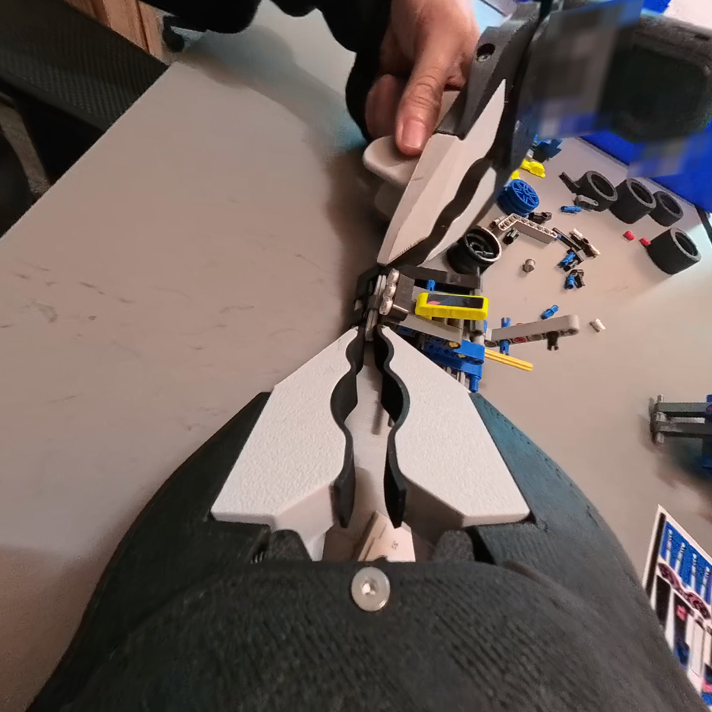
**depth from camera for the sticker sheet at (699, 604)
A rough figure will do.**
7 inches

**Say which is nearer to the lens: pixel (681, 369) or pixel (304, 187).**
pixel (304, 187)

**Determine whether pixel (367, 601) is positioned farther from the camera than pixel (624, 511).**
no

